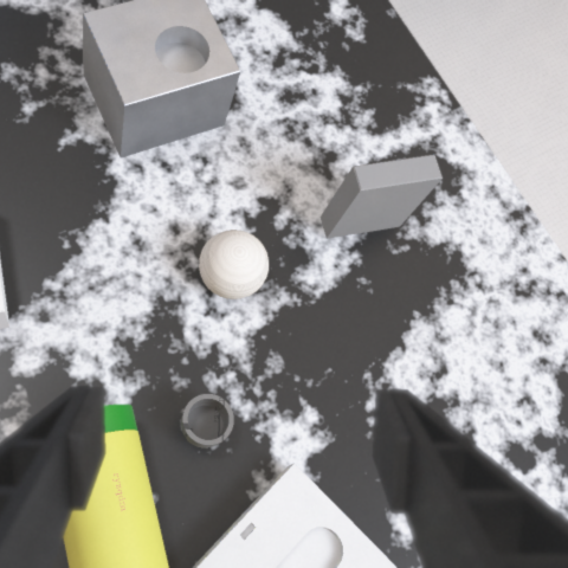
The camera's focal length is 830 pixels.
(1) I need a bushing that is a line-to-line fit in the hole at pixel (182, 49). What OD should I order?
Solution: 3.4 cm
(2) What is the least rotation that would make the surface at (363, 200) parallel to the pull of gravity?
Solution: 0°
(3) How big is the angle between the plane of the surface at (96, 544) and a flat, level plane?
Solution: 23°
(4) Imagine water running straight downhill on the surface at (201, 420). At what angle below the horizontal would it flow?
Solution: 0°
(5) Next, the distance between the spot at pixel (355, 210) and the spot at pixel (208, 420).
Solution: 16.0 cm
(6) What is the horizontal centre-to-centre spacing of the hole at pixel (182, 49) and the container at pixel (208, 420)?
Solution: 22.3 cm
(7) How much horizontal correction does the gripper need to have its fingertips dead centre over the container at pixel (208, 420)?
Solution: 7.3 cm
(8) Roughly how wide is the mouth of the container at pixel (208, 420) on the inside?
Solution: 2.5 cm
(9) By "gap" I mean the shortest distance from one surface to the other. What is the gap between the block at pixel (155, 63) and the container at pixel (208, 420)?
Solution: 17.2 cm
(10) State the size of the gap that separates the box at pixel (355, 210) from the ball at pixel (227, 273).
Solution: 5.2 cm
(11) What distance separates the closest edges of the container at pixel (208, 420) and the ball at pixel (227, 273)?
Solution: 6.3 cm
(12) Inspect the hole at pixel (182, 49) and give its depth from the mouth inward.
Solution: 1.8 cm
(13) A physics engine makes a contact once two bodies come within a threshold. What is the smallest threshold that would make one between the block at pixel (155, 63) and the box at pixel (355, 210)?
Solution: 9.3 cm
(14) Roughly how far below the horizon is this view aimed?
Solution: 67°
